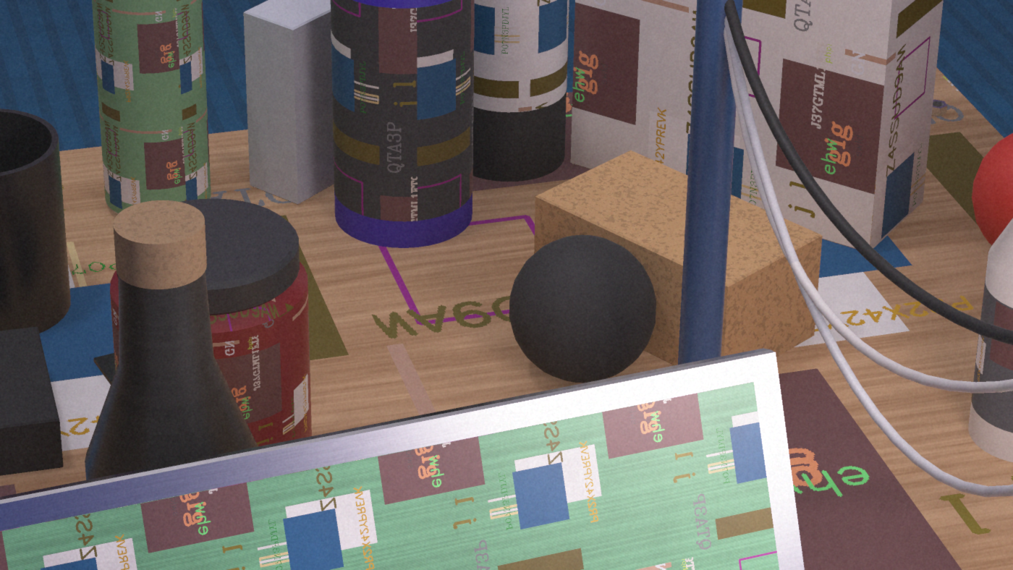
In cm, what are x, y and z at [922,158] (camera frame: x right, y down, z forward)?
(20.9, -6.4, 140.4)

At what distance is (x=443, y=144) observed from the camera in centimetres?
135.4

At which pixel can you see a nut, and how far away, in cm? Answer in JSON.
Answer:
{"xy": [939, 108], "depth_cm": 150.6}

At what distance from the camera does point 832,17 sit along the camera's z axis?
133.0 cm

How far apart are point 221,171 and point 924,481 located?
0.429 meters

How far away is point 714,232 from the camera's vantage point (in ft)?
3.684

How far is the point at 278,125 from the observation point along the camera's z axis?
1397 millimetres

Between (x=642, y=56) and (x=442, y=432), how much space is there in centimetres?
55.9

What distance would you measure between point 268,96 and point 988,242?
0.363 m

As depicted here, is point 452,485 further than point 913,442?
No

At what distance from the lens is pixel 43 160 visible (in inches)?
49.81

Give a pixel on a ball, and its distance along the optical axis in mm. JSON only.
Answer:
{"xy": [582, 308], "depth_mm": 1228}

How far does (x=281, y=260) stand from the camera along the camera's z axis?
3.659ft

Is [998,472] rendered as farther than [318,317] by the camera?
No

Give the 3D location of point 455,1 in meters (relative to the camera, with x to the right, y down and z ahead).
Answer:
(-0.024, -0.134, 1.321)

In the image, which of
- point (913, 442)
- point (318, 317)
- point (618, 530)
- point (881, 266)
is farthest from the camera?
point (318, 317)

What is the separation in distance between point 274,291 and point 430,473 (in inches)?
10.18

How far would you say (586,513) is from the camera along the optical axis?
0.889m

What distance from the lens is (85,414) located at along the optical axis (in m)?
1.242
